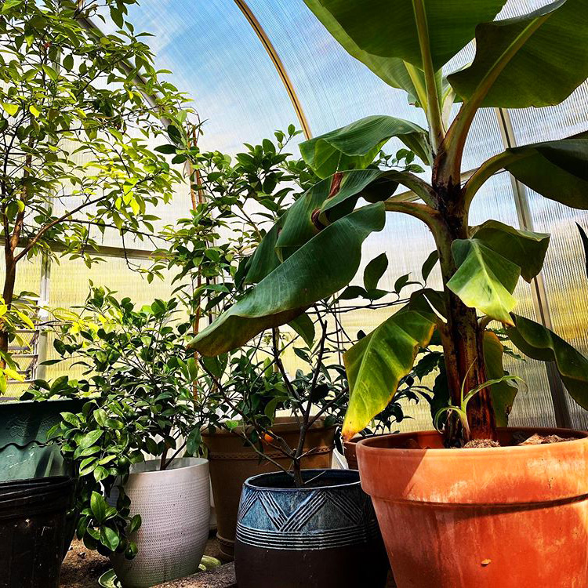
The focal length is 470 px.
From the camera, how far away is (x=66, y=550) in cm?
139

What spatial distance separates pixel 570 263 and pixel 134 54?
151 cm

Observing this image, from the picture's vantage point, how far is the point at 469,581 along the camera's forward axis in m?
0.68

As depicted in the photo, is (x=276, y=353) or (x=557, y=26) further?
(x=276, y=353)

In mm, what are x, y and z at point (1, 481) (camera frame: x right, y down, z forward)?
(-797, 511, 1288)

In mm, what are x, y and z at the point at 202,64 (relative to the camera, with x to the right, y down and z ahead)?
(-504, -1265, 2611)

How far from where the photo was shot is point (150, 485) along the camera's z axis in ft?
4.38

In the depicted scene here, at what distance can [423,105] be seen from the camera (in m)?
1.07

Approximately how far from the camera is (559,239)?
144cm

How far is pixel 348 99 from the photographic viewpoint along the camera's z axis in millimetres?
2172

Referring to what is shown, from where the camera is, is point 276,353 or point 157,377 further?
point 157,377

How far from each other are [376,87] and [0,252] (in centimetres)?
187

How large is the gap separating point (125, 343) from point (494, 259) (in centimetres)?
114

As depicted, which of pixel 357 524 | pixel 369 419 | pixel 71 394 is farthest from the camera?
pixel 71 394

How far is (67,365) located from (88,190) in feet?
3.81

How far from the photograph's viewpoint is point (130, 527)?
4.10ft

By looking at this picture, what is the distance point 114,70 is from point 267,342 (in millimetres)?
2427

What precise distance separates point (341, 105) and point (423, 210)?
1.49 m

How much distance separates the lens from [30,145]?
1.54m

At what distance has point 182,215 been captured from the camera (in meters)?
2.87

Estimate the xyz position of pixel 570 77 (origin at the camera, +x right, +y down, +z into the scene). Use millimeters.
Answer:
(489, -384, 838)

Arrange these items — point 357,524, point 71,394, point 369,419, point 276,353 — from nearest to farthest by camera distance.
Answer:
point 369,419 → point 357,524 → point 276,353 → point 71,394

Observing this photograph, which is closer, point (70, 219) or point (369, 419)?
point (369, 419)
